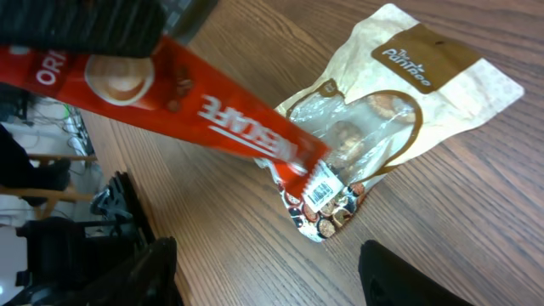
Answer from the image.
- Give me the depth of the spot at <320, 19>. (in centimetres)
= 33.6
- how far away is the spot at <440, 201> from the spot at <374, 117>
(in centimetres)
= 9.3
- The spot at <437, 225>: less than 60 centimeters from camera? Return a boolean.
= true
